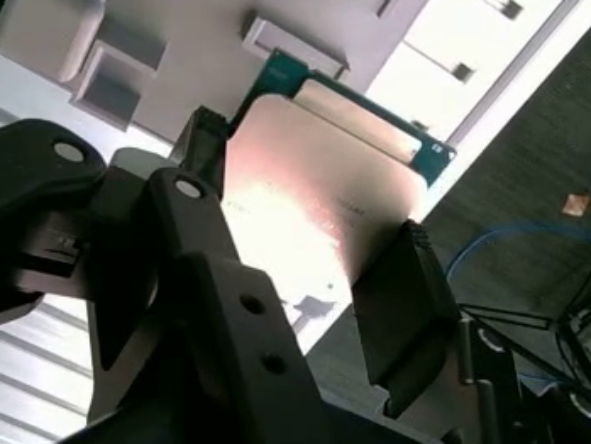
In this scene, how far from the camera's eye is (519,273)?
1496 millimetres

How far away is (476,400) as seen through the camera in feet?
0.326

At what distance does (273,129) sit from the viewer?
0.141 metres

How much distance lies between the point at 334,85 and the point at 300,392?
8.5 cm

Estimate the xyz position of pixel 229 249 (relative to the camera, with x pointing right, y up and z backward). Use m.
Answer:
(-0.010, -0.004, -0.101)

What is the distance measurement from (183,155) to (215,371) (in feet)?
0.234

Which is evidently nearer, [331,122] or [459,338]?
[459,338]

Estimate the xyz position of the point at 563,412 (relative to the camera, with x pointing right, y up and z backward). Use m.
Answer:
(0.043, -0.031, -0.112)

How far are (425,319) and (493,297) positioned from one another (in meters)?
1.463

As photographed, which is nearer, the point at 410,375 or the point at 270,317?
the point at 270,317

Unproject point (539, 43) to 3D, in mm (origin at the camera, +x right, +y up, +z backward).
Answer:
(132, 97, -380)

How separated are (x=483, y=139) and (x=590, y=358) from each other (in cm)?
109.2

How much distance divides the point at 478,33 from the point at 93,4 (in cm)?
22.9

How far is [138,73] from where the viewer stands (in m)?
0.366

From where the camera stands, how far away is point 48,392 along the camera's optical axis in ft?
1.607

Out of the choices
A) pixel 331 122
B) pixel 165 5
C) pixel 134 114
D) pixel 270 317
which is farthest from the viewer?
pixel 134 114

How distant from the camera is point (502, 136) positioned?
52.37 inches

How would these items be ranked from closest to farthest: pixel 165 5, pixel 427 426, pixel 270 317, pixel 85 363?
pixel 270 317 < pixel 427 426 < pixel 165 5 < pixel 85 363

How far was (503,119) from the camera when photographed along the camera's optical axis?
40.0 centimetres

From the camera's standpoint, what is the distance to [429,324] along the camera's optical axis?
0.425 ft

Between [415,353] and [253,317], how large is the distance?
0.185ft

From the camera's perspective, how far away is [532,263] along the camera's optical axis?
1.484 m

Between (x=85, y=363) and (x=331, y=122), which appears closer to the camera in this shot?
(x=331, y=122)
